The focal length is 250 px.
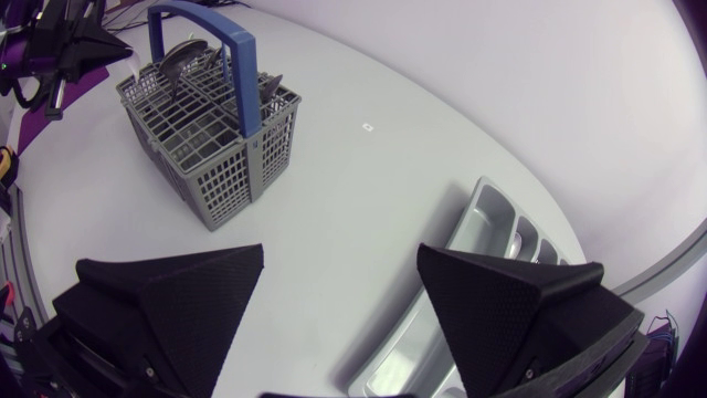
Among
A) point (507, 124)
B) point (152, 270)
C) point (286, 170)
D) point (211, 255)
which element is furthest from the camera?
point (507, 124)

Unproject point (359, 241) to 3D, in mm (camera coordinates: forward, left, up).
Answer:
(308, -20, -69)

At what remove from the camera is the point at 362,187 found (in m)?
0.36

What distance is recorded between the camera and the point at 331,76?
1.673 ft

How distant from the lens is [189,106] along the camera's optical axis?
21.1 centimetres

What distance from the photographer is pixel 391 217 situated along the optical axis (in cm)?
34.0

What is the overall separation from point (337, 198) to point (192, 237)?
0.636ft

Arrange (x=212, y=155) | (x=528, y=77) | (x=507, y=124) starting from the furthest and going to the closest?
(x=507, y=124) → (x=528, y=77) → (x=212, y=155)

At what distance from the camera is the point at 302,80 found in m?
0.48

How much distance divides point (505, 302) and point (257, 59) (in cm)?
59.6

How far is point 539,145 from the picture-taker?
1.599ft

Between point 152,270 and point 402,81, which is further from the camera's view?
point 402,81

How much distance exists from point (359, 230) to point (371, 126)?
0.21 metres

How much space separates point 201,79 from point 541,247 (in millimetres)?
560

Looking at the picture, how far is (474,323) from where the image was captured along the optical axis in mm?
59

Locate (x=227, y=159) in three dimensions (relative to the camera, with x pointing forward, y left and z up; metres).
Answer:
(0.203, 0.102, 0.023)

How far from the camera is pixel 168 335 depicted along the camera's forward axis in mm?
39

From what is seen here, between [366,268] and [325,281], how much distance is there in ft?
0.17

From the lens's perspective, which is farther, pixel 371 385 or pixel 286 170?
pixel 286 170

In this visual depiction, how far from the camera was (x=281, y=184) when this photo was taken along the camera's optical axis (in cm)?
32.9

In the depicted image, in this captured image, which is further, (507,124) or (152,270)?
(507,124)

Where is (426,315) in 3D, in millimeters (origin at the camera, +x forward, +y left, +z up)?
(267, -102, -158)

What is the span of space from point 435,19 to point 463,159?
340mm
